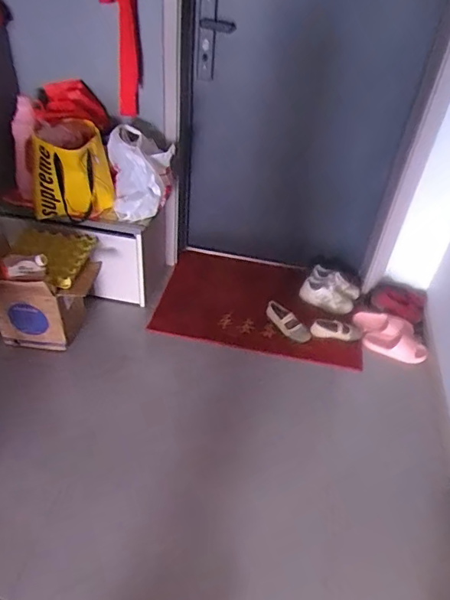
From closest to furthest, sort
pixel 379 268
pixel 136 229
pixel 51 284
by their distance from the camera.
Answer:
pixel 51 284
pixel 136 229
pixel 379 268

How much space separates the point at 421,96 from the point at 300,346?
1.181 metres

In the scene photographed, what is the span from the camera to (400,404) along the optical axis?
191.4 centimetres

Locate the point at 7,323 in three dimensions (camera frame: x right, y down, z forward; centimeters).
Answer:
(-79.9, 8.6, 171.4)

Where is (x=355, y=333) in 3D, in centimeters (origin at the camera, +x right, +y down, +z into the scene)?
(57.1, 14.6, 204.3)

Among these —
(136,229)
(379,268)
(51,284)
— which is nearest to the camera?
(51,284)

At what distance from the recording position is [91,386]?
187.4 cm

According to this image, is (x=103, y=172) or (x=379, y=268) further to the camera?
(x=379, y=268)

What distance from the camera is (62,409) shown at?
1857mm

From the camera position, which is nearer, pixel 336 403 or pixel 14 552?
pixel 14 552

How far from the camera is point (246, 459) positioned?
1.789 metres

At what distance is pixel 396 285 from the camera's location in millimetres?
2198

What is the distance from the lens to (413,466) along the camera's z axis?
181.8 cm

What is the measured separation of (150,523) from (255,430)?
513 mm

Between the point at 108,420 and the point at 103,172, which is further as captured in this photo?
the point at 108,420

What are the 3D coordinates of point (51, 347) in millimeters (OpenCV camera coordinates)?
(-664, 183, 1788)

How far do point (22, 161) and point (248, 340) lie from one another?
44.01 inches

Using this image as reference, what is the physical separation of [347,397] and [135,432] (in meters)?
0.848

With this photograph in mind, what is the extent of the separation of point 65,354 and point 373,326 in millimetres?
1327

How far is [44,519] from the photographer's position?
1.655 meters

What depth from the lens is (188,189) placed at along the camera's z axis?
2903 mm

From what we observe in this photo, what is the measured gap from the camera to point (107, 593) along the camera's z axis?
1.513 m

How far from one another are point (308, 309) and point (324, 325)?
0.170 m
